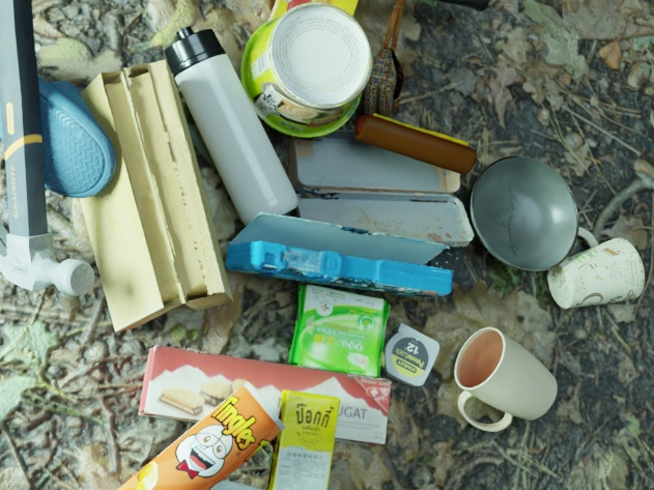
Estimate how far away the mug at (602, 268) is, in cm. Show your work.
Edges: (547, 272), (645, 272)
Physical span ≈ 12.5 cm
Span in pixels = 645 - 547 = 98 px
Focal length ≈ 950 px
Distance from the camera = focal length · physical span / span in pixels = 950 · 12.5 / 98 = 121.2 cm
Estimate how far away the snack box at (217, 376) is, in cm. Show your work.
Edges: (143, 379), (388, 412)
Physical span ≈ 27.0 cm
Span in pixels = √((388 - 143)² + (412 - 379)²) = 247 px
Distance from the camera = focal length · physical span / span in pixels = 950 · 27.0 / 247 = 103.8 cm
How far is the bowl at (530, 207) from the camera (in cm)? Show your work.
Edges: (525, 157), (525, 271)
Physical span ≈ 14.3 cm
Span in pixels = 271 - 157 = 114 px
Distance from the camera = focal length · physical span / span in pixels = 950 · 14.3 / 114 = 119.2 cm
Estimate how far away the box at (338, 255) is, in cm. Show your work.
Edges: (230, 241), (453, 278)
Physical span ≈ 25.2 cm
Span in pixels = √((453 - 230)² + (278 - 241)²) = 226 px
Distance from the camera = focal length · physical span / span in pixels = 950 · 25.2 / 226 = 105.9 cm
